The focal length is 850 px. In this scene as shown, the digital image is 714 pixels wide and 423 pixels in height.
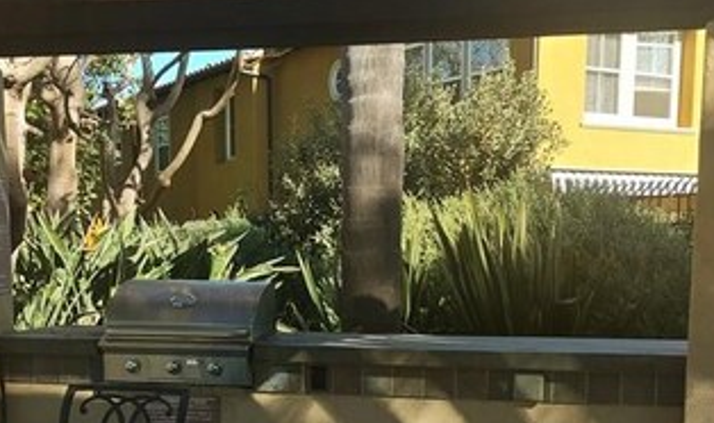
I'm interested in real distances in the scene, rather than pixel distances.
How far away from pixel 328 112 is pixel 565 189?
5.44 meters

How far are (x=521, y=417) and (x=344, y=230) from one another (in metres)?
2.29

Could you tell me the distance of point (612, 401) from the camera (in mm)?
3980

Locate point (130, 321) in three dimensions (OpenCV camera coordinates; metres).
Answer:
(-1.15, 0.56, 4.23)

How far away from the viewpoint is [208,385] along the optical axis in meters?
4.16

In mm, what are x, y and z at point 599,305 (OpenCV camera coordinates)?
(1582, 625, 5595)

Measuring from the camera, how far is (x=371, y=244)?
19.2ft

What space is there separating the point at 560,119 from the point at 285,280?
696 cm

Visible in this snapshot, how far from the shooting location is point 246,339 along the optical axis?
13.6 ft

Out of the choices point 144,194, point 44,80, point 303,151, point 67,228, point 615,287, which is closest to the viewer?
point 615,287

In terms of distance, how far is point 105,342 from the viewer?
165 inches

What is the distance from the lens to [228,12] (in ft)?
13.2

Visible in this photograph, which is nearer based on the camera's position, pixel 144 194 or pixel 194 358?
pixel 194 358

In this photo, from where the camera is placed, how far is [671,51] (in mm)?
13592

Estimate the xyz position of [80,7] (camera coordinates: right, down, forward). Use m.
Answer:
(-1.33, -0.97, 4.08)

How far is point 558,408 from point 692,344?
677 millimetres

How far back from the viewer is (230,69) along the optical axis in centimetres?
1594

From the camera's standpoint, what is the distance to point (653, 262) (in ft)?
19.3

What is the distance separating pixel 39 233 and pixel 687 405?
458cm

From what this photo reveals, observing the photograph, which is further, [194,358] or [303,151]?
[303,151]

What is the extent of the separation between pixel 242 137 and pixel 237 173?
790 millimetres

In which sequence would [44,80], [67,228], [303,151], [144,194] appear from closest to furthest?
[67,228] → [44,80] → [303,151] → [144,194]

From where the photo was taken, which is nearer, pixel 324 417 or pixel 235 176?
pixel 324 417
